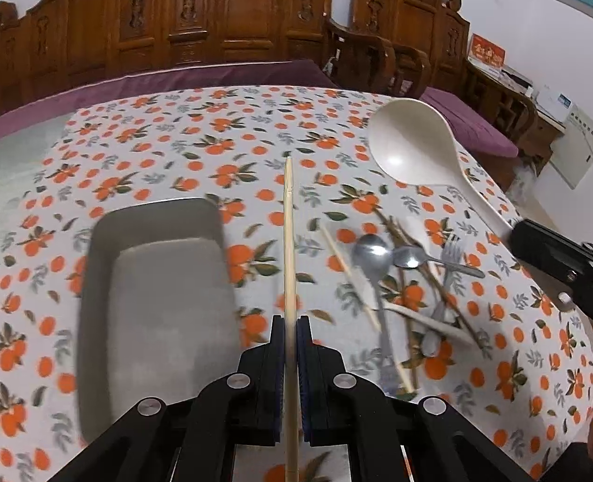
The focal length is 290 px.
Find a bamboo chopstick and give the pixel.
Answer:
(290, 262)

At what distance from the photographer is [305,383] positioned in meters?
0.080

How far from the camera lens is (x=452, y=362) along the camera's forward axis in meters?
0.233

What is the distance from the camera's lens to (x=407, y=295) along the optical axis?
0.276m

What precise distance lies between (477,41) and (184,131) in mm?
1680

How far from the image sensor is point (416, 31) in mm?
1056

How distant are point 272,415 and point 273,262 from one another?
21.4cm

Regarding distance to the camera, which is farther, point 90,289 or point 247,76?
point 247,76

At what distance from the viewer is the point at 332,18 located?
1023 mm

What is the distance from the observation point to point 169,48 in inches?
35.46

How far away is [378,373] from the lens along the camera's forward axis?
221mm

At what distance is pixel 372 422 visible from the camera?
0.199 feet

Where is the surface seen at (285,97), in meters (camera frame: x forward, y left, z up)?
(0.541, 0.020, 0.295)

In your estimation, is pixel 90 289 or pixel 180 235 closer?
pixel 90 289

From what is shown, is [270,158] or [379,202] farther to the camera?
[270,158]

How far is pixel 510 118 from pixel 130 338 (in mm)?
1521

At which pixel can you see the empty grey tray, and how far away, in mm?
(104, 290), 213 mm

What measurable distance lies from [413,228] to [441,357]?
5.97 inches

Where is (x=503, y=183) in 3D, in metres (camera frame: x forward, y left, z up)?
(1.070, -0.964, 0.276)
